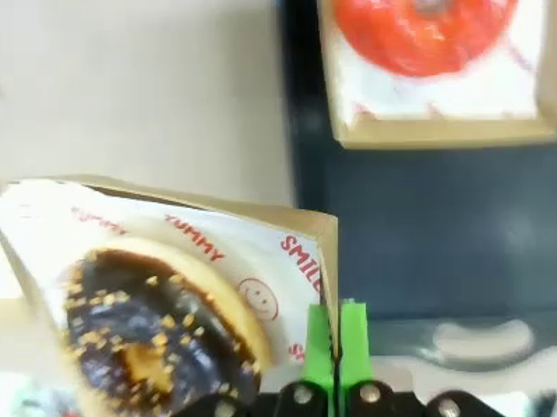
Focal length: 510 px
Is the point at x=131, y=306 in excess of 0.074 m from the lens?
yes
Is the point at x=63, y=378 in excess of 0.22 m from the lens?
yes
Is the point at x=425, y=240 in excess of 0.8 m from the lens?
no
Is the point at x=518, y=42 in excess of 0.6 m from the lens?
no
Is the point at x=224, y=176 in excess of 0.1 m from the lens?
yes
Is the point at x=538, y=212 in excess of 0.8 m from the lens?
no
